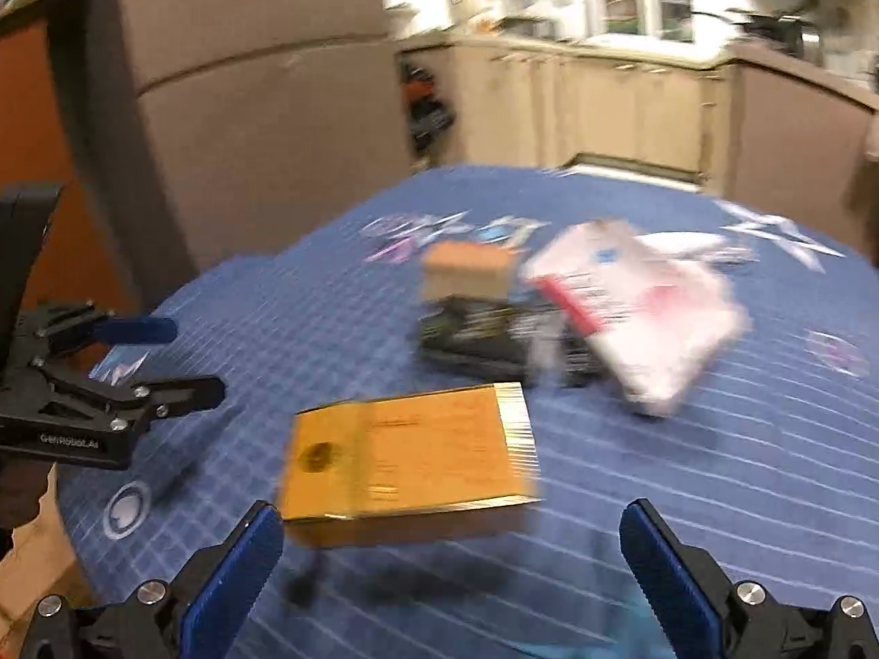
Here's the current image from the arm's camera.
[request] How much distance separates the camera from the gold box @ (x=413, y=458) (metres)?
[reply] 0.152 m
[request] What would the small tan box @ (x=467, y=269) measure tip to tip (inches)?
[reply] 2.1 in
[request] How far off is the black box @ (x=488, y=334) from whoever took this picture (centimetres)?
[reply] 21.1 cm
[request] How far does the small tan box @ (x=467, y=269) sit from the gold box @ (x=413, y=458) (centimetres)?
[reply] 12.3 cm
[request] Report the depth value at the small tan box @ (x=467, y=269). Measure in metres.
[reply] 0.231 m
